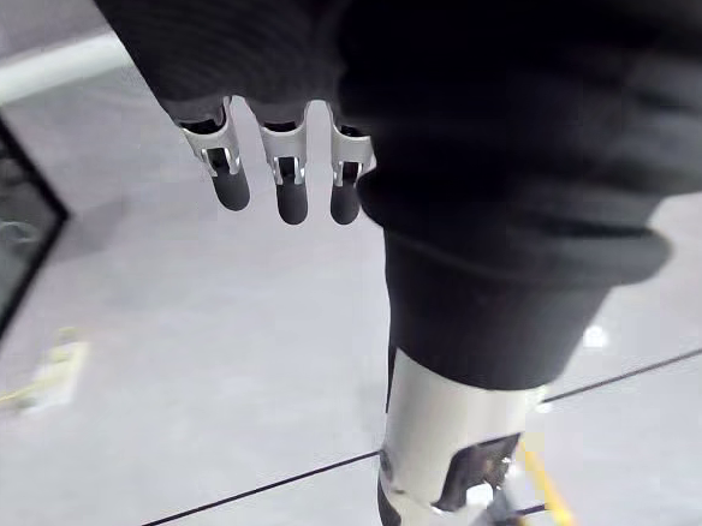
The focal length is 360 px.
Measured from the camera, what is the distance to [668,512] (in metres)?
0.389

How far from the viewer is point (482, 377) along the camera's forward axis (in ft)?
0.258

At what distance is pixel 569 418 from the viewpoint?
473 mm

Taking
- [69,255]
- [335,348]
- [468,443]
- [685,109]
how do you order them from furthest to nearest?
[69,255] → [335,348] → [468,443] → [685,109]

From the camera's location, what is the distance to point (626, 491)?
0.410m

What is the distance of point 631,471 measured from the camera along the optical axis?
0.424m

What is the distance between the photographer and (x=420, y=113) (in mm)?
47

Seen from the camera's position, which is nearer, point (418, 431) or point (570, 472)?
point (418, 431)

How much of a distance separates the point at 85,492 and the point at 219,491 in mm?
179

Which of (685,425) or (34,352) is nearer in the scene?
(685,425)

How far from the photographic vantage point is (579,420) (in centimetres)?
47.2

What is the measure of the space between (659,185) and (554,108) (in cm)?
2.3

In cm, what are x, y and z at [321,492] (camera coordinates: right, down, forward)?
(-3.6, 29.0, 45.0)

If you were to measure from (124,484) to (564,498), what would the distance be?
553 millimetres

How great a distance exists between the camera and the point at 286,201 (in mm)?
179

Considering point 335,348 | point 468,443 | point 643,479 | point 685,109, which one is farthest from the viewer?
point 335,348

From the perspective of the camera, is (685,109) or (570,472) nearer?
(685,109)

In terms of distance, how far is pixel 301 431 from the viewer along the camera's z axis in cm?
51.1

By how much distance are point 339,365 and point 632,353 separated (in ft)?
1.410

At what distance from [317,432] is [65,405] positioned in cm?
41.0

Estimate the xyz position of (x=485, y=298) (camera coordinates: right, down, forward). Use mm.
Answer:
(26, 7, 70)

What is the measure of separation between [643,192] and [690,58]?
20 millimetres

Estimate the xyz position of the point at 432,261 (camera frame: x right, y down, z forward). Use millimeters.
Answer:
(16, 0, 71)
